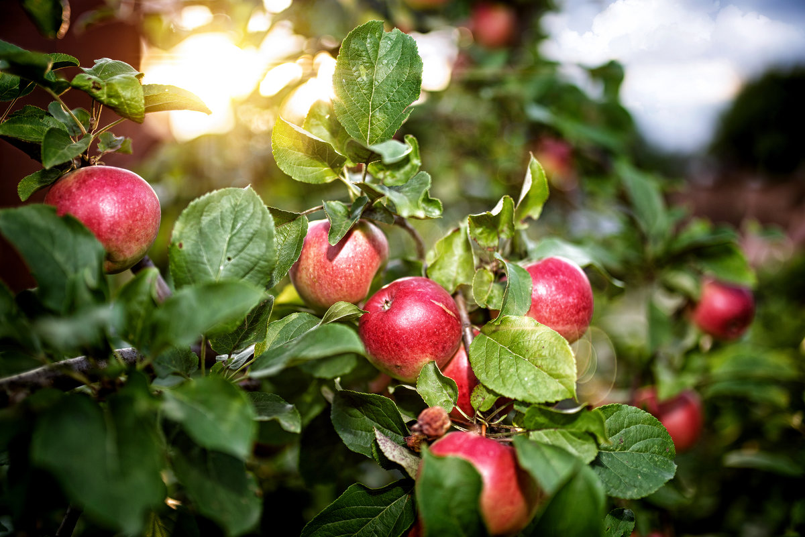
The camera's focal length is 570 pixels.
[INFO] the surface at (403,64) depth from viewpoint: 38.4 cm
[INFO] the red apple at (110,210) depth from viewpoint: 34.2 cm
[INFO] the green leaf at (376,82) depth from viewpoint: 38.3 cm
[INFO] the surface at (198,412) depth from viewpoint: 25.7 cm
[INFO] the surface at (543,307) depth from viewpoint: 40.0 cm
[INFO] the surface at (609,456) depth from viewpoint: 36.4 cm
